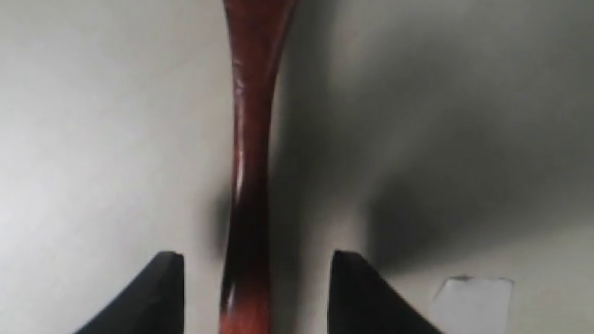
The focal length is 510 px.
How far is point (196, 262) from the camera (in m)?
0.138
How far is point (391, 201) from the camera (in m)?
0.124
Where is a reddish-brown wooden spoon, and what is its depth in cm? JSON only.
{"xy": [247, 132], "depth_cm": 10.9}
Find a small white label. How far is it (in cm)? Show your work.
Position in the image: (472, 313)
Edges: (430, 313), (506, 324)
Apparent size = sqrt((506 - 430)**2 + (324 - 313)**2) = 77 px
Real size ~ 1.9 cm
Distance = focal length * real size / apparent size = 510 * 1.9 / 77 = 12.6 cm
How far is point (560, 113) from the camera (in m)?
0.112
